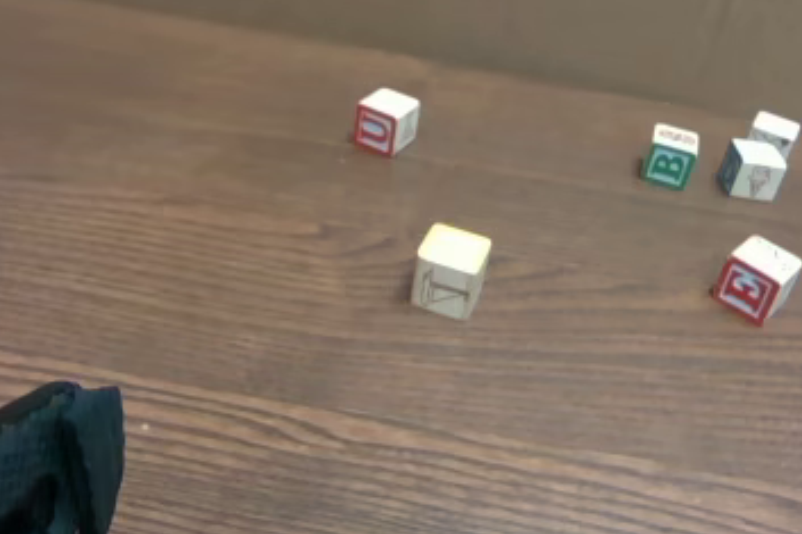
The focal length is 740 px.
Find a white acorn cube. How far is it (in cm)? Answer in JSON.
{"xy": [450, 251], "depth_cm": 35.0}
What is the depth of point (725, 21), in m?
0.593
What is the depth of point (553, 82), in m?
0.632
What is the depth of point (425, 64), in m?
0.617
